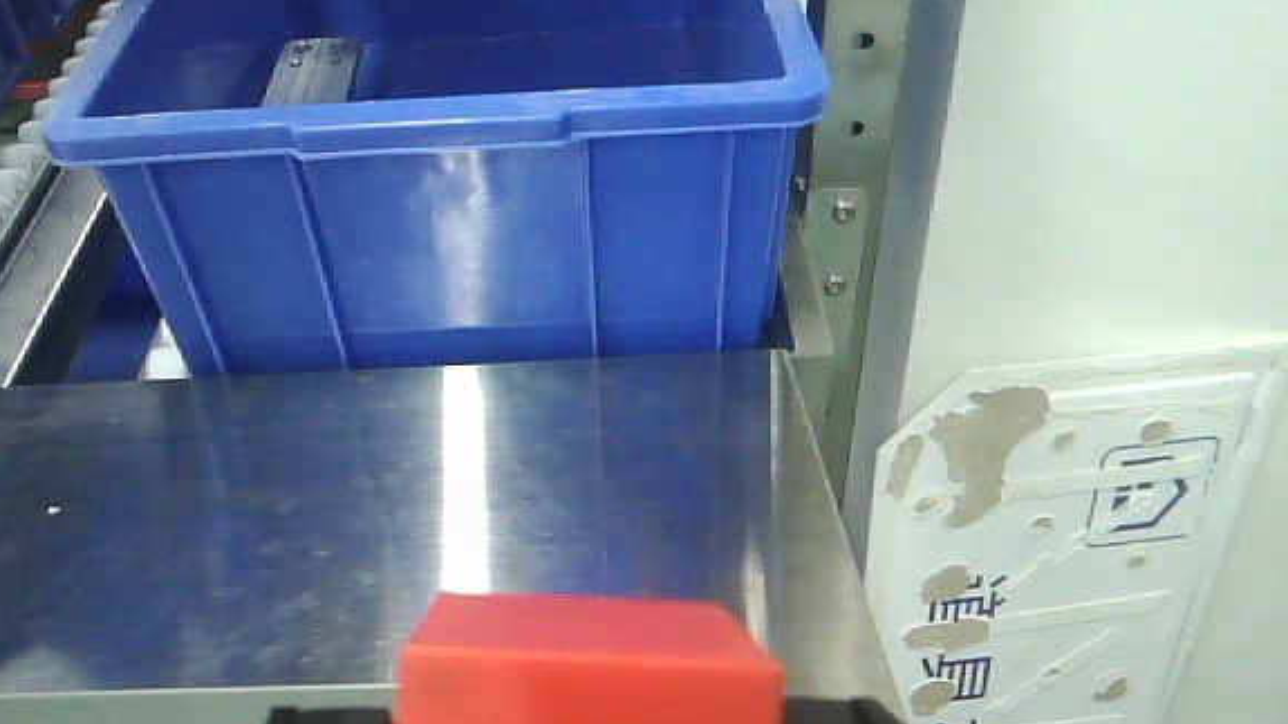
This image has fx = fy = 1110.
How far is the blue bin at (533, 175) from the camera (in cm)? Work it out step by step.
Real size ≈ 31.7 cm
Endpoints: (104, 175), (787, 175)
Apparent size = 787 - 104 = 683 px
Depth = focal length · real size / apparent size = 1110 · 31.7 / 683 = 51.5 cm
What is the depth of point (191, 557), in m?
0.476
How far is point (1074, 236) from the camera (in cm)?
80.9
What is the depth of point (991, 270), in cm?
82.4
